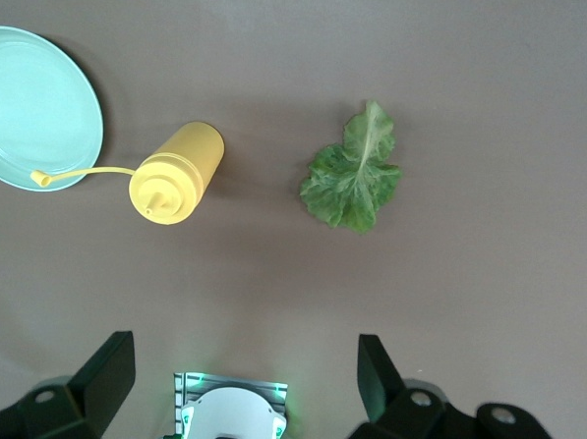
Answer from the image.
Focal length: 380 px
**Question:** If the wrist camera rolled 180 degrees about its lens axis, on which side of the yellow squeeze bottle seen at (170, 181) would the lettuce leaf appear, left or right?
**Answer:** left

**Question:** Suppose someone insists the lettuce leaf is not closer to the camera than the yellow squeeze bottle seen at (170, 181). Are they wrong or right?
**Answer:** right

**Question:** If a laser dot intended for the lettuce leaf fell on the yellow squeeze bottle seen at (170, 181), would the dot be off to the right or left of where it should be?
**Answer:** left

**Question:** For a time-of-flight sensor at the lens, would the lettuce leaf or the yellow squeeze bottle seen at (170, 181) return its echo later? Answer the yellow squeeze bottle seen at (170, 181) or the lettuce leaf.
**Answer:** the lettuce leaf

